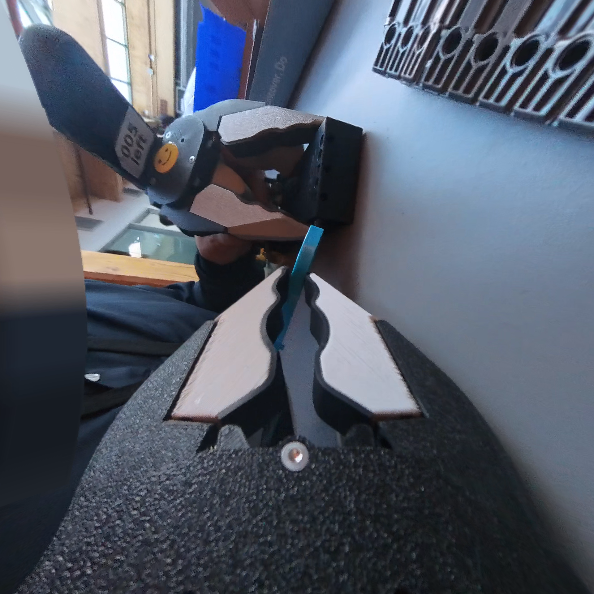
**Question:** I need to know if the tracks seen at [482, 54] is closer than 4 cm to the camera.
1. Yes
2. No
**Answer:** 2

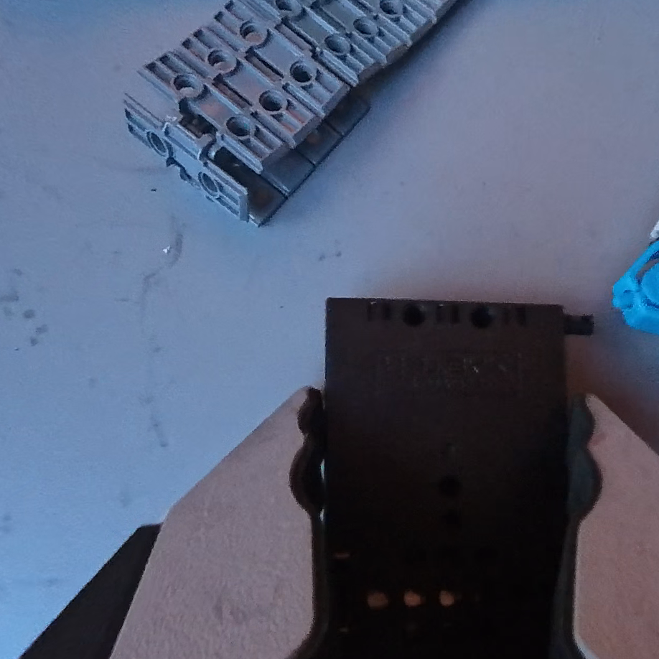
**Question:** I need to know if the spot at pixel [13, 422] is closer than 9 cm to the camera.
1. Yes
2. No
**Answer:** 2

